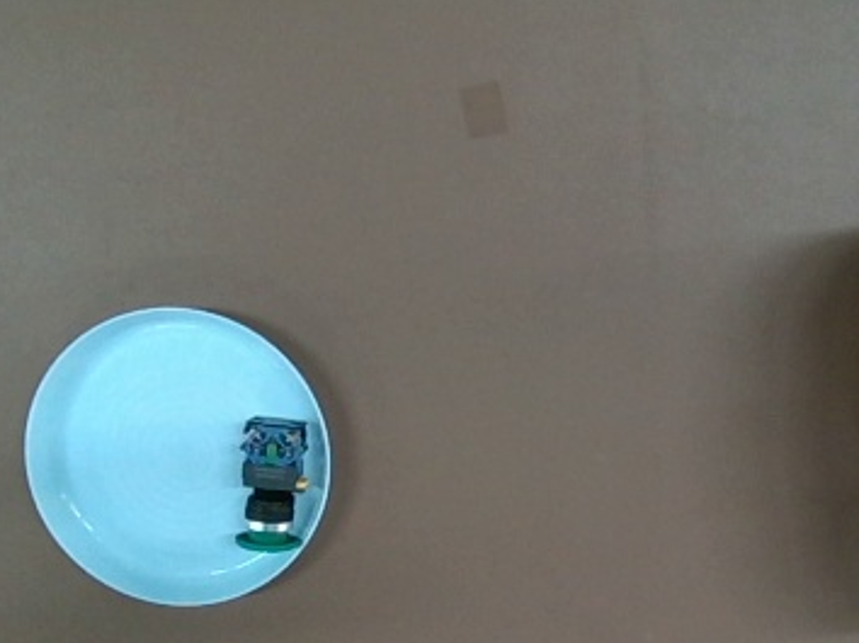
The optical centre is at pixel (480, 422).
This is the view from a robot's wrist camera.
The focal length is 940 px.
Where is the switch located with respect to the camera? Answer as x, y, z in cm, with axes x right, y down, z forward.
[-12.1, 3.8, 55.6]
